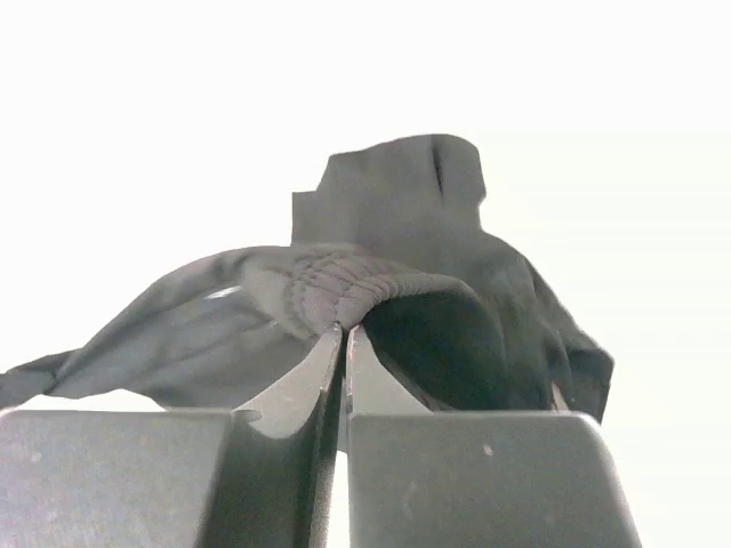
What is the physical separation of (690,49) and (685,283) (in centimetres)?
15.8

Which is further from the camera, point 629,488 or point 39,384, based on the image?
point 39,384

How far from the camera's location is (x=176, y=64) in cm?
56.2

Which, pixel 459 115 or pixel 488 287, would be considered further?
pixel 459 115

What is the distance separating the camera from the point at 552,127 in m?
0.345

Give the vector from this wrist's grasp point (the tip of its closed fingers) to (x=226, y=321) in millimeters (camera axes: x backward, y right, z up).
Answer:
(-225, -110, -17)

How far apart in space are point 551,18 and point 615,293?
21.7 cm

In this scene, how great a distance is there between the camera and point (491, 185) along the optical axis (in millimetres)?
372

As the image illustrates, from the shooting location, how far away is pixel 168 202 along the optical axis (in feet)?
1.956

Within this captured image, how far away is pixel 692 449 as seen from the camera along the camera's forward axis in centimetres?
30.7

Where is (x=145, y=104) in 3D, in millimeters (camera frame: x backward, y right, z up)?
(-612, -304, 244)

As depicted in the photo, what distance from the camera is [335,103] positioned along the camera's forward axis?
450 mm

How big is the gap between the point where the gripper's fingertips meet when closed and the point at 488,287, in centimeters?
21.0

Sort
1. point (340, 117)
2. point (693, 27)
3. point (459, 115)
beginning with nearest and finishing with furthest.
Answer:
point (693, 27) → point (459, 115) → point (340, 117)

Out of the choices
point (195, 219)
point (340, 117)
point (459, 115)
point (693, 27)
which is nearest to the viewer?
point (693, 27)

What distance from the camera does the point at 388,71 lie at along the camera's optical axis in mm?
417

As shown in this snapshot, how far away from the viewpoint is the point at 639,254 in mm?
319

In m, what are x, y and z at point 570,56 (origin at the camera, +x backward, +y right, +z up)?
(-0.336, 0.155, 0.170)

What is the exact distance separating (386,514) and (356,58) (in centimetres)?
46.7

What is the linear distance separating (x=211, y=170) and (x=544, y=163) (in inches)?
15.28

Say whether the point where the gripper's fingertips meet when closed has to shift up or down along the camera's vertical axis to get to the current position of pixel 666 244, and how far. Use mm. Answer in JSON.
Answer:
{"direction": "up", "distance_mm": 42}

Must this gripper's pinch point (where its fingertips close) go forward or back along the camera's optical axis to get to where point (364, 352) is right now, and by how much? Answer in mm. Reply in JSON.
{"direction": "back", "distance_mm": 34}

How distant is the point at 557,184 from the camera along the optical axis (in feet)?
1.131

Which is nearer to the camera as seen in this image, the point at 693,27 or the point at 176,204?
the point at 693,27

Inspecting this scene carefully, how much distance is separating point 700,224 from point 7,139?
34.10 inches

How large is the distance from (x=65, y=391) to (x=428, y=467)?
1.567 feet

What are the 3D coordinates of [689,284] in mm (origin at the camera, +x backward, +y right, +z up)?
(-304, 222, -3)
